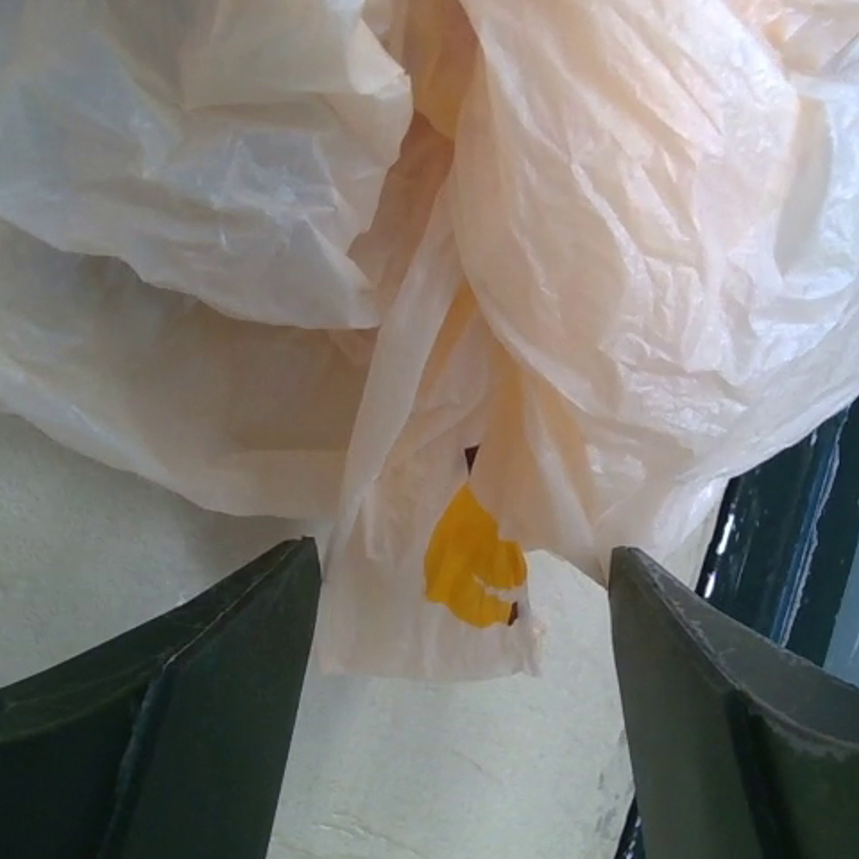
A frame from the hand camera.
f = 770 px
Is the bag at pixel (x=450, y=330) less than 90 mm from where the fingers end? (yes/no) Yes
